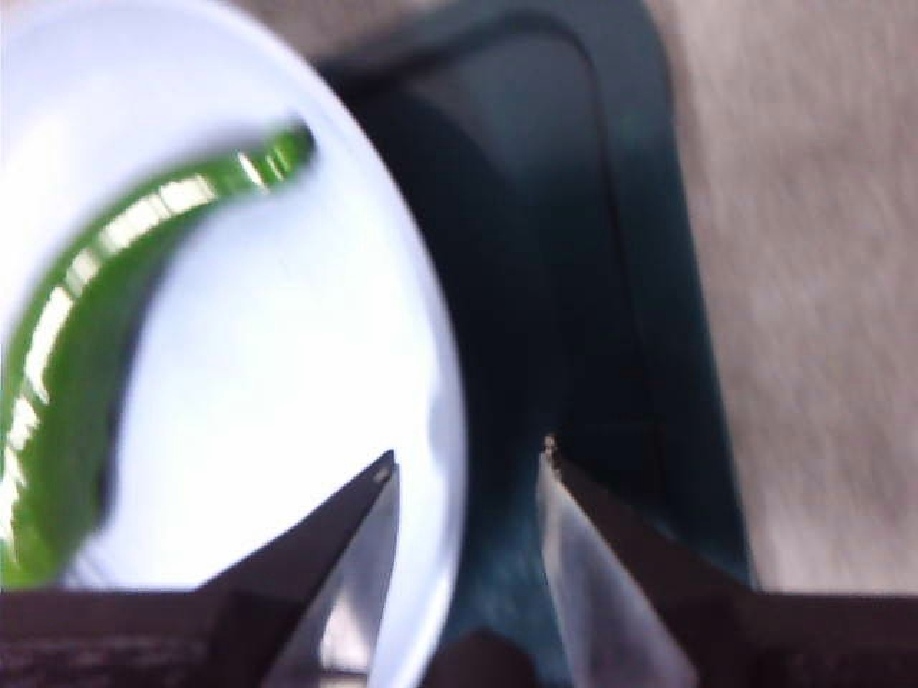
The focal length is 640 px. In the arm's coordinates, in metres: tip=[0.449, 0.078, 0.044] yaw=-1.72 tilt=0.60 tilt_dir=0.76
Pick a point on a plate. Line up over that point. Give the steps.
Plate: pixel (294, 359)
Going straight down, the gripper lands at: (519, 476)
Offset right in the picture ≈ -0.059 m
Offset up in the picture ≈ 0.024 m
Picture right, in the arm's axes = (cos(yaw), sin(yaw)) = (cos(-1.72), sin(-1.72)) = (-0.149, -0.989)
Picture up, in the arm's axes = (-sin(yaw), cos(yaw)) = (0.989, -0.149)
Move = offset right × picture right + offset up × picture up = -0.059 × (-0.149, -0.989) + 0.024 × (0.989, -0.149) = (0.033, 0.055) m
Target = tip + move = (0.449, 0.078) + (0.033, 0.055) = (0.482, 0.133) m
Distance to move = √(0.033² + 0.055²) = 0.064 m
Already lined up (within 0.02 m)? 0.064 ≥ 0.02, so no
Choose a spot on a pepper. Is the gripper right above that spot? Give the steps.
Pepper: pixel (68, 347)
Going straight down, the gripper lands at: (519, 476)
Offset right in the picture ≈ -0.118 m
Offset up in the picture ≈ 0.026 m
Picture right, in the arm's axes = (cos(yaw), sin(yaw)) = (cos(-1.72), sin(-1.72)) = (-0.149, -0.989)
Picture up, in the arm's axes = (-sin(yaw), cos(yaw)) = (0.989, -0.149)
Move = offset right × picture right + offset up × picture up = -0.118 × (-0.149, -0.989) + 0.026 × (0.989, -0.149) = (0.043, 0.113) m
Target = tip + move = (0.449, 0.078) + (0.043, 0.113) = (0.492, 0.191) m
Distance to move = √(0.043² + 0.113²) = 0.121 m
Lined up (within 0.02 m)? 0.121 ≥ 0.02, so no
